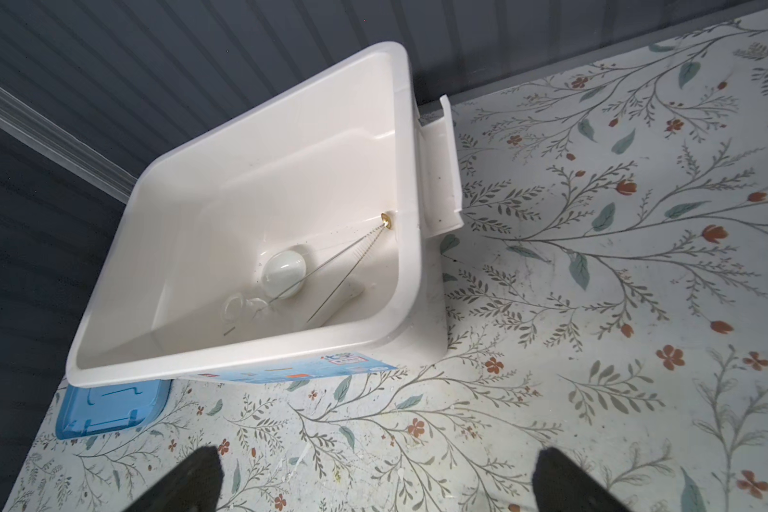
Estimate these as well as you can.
to line up with the gripper, the small white bowl at pixel (284, 269) should go in the frame to the right.
For the small white bowl at pixel (284, 269) to end up where the white tub at pixel (294, 177) is, the camera-frame move is 0.03 m right, 0.10 m up and 0.06 m back.
